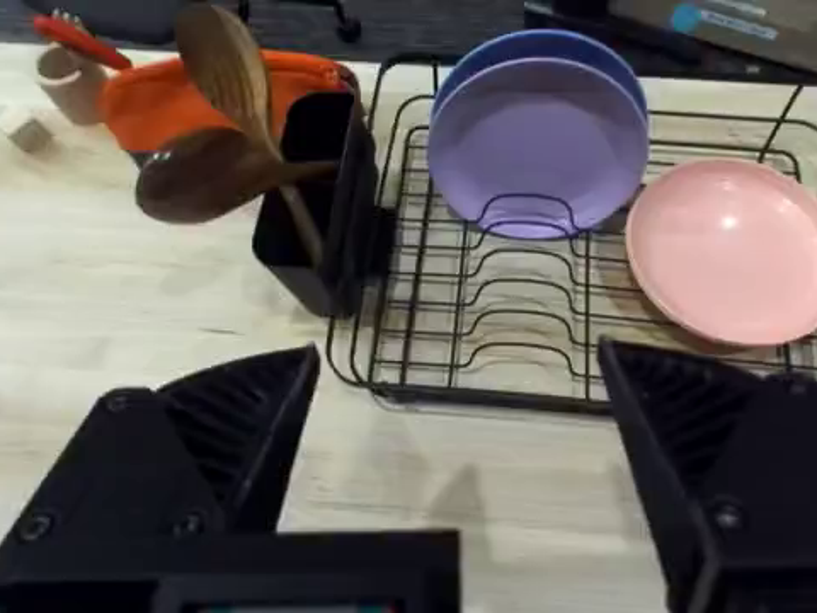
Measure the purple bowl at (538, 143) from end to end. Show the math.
Actual span ~ 17.1 cm
Opposite edges: (429, 148), (647, 148)
Apparent span = 647 - 429 = 218 px
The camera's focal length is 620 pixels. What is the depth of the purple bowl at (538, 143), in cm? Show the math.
Depth = focal length * actual span / apparent span = 620 * 17.1 / 218 = 48.6 cm
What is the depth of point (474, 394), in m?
0.477
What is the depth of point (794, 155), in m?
0.592
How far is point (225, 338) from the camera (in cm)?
53.2
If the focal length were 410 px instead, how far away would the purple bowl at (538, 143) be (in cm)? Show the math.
Depth = focal length * actual span / apparent span = 410 * 17.1 / 218 = 32.2 cm
